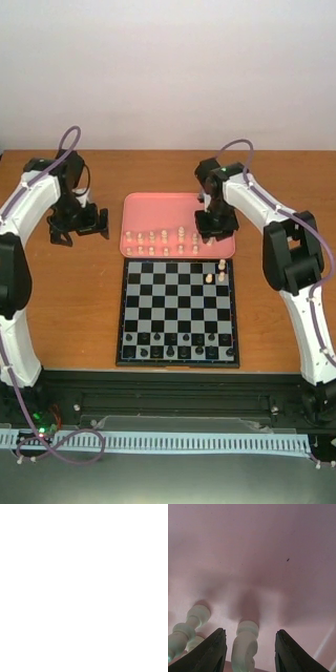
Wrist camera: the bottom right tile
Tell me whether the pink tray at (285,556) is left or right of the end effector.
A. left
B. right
B
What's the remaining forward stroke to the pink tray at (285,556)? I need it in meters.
0.013 m
